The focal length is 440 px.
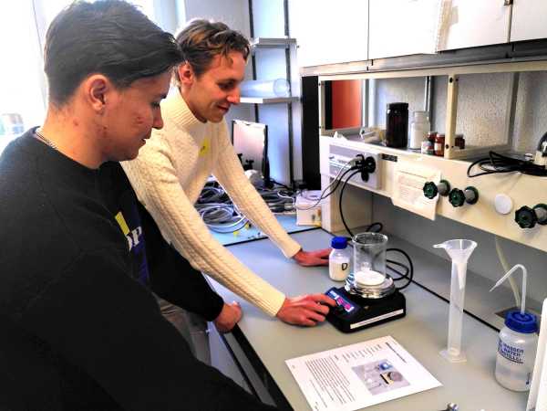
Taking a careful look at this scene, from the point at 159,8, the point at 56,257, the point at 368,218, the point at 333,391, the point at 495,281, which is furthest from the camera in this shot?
the point at 159,8

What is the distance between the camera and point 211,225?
2.03m

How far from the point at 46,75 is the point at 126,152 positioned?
17cm

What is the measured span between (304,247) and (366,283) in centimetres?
50

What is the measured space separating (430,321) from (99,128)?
3.03ft

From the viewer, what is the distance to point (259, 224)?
157 cm

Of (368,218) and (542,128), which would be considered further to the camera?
(368,218)

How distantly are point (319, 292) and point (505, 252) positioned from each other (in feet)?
1.83

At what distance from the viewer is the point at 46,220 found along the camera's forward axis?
63 cm

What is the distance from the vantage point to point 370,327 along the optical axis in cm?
113

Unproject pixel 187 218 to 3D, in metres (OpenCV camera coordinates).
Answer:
(-0.23, 0.04, 1.17)

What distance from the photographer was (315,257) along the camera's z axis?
59.7 inches

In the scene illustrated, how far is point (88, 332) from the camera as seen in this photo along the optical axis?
641 millimetres

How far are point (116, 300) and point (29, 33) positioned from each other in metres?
2.96

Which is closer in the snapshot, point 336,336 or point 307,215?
point 336,336

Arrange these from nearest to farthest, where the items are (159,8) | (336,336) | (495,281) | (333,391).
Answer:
(333,391), (336,336), (495,281), (159,8)

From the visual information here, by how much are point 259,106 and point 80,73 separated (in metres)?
2.37

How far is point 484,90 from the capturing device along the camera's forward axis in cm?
129

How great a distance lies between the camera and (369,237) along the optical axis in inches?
56.9

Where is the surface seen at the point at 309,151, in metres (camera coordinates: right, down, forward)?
(0.19, -0.28, 2.26)

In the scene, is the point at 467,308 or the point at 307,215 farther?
the point at 307,215

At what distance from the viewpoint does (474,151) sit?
3.80 ft

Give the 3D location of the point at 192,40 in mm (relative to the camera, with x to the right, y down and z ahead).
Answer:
(-225, -459, 1224)
